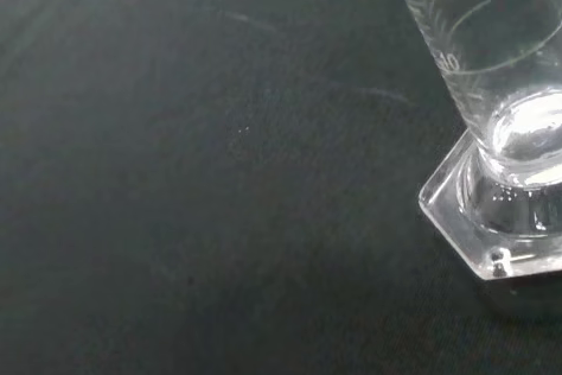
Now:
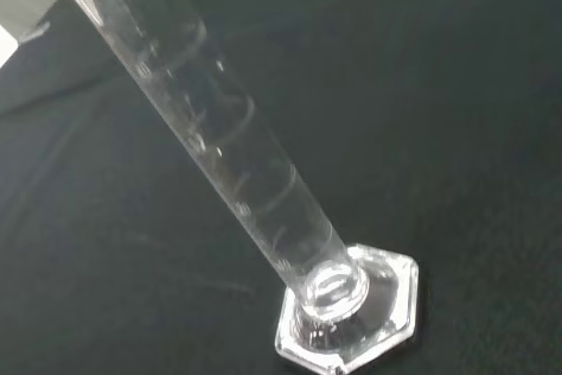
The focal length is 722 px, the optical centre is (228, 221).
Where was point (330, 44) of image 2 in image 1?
out of view
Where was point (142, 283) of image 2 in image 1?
[236, 75]
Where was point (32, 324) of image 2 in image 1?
[83, 116]
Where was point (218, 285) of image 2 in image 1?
[352, 87]
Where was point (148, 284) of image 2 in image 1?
[245, 78]
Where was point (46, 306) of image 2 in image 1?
[104, 95]
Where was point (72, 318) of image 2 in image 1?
[136, 114]
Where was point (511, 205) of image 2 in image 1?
out of view
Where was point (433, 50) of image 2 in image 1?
out of view
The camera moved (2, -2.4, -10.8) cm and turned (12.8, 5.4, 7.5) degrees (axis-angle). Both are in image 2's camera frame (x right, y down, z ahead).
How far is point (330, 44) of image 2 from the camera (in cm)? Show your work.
Same point in image 1: out of view, so can't triangulate
Estimated depth ≈ 45.5 cm
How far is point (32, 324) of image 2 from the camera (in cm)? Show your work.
Same point in image 1: (83, 116)
Lens distortion: small
Without the rotation = (83, 116) rotated by (-12.8, -5.4, -7.5) degrees = (9, 302)
Parallax in x = 9 - 32 = -23 px
Pixels from centre = 9 - 228 = -219 px
Depth = (focal length × move right - pixels from centre × move ahead) / parallax = (722 × 2 - (-219) × (-10.8)) / (-23) = (1444 - 2365.2) / (-23) = -921.2 / (-23) = 40.1 cm
